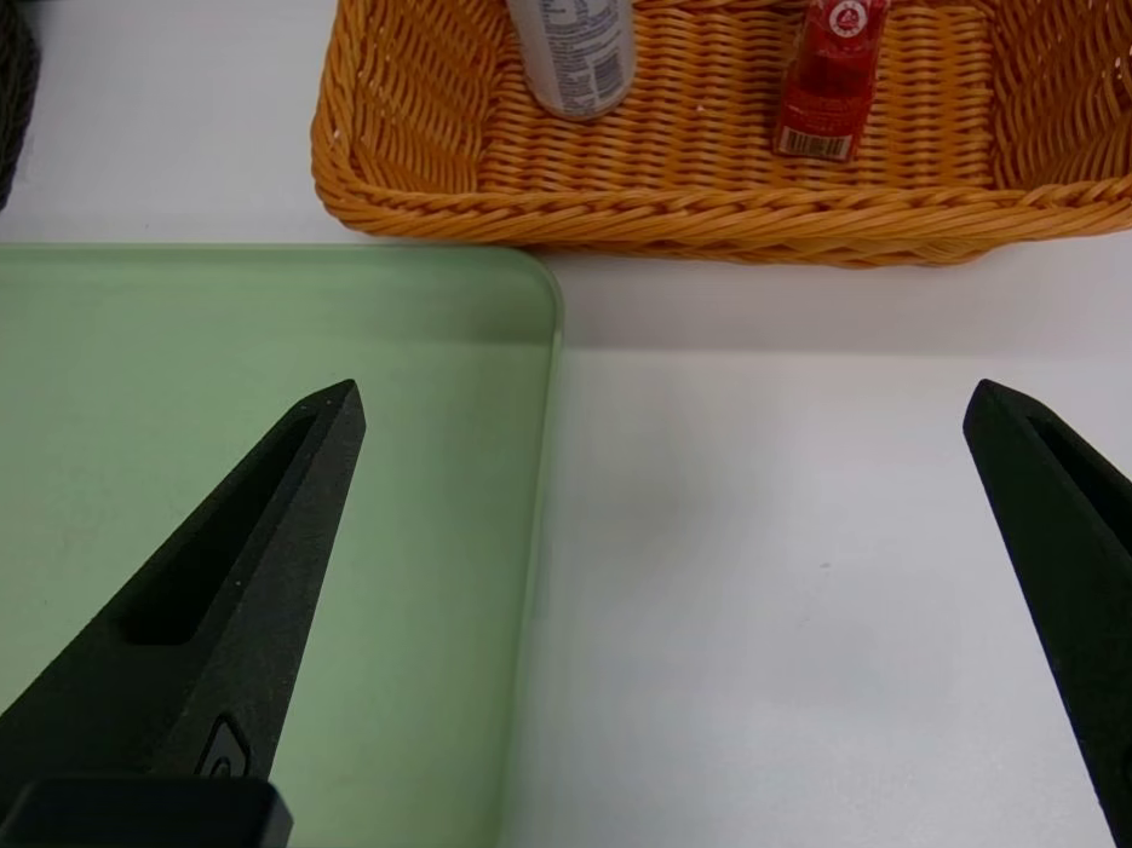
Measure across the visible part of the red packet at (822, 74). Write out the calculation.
Real size ~ 3.1 cm
Edge pixels: (790, 68), (874, 85)
Size in pixels = sqrt((874 - 790)**2 + (85 - 68)**2) = 86 px
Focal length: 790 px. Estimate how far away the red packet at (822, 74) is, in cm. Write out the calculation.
Depth = focal length * real size / size in pixels = 790 * 3.1 / 86 = 28.5 cm
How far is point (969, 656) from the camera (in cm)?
28.5
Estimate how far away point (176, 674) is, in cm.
6.8
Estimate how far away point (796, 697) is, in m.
0.29
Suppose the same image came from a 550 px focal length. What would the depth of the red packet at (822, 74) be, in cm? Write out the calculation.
Depth = focal length * real size / size in pixels = 550 * 3.1 / 86 = 19.8 cm
